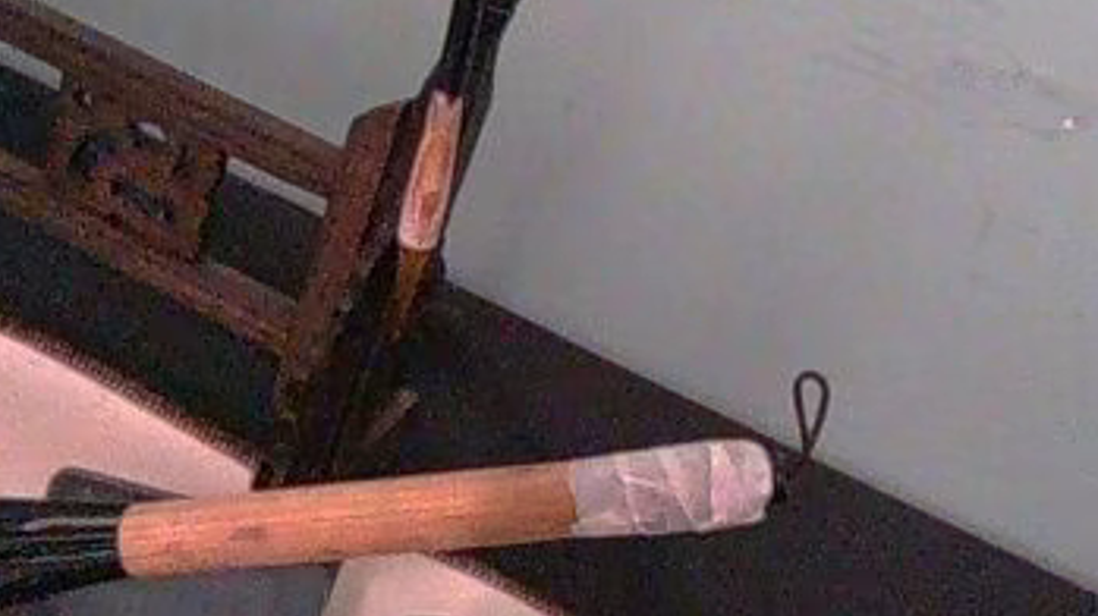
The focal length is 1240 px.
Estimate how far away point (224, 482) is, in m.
0.347
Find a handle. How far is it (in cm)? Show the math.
Pixel: (709, 485)
Edges: (117, 539), (772, 479)
Span in pixels = √((772 - 117)² + (539 - 479)²) = 658 px
True span ≈ 11.5 cm
Distance = focal length × true span / span in pixels = 1240 × 11.5 / 658 = 21.7 cm
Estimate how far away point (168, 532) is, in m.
0.217
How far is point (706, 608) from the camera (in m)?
0.376
